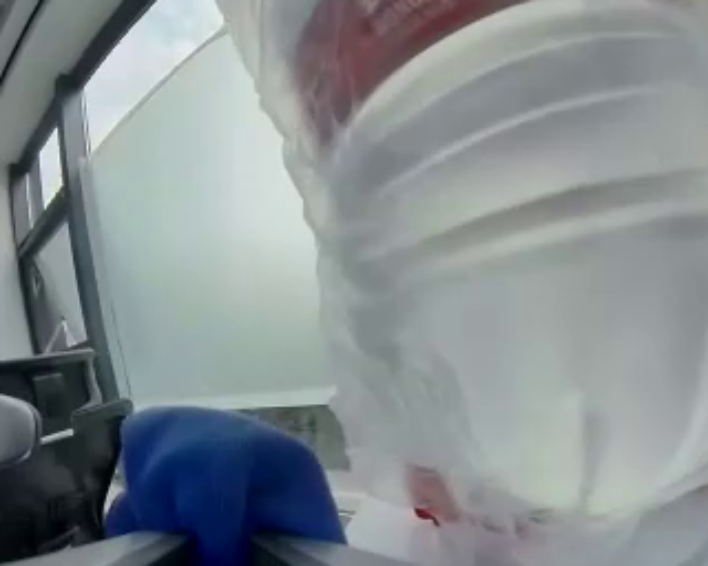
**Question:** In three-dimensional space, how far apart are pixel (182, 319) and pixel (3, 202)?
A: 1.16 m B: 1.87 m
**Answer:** B

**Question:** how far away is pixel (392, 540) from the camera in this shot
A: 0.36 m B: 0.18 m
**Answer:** B

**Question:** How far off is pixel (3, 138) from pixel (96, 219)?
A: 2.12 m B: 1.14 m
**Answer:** B

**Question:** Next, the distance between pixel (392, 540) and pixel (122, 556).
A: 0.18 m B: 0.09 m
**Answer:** A

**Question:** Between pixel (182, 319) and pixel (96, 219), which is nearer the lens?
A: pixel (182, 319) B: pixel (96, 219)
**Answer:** A

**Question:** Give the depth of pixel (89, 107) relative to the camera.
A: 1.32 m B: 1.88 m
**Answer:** A

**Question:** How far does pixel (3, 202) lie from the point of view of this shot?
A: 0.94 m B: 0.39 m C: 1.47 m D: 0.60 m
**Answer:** C

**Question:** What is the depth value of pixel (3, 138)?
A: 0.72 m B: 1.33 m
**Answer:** B

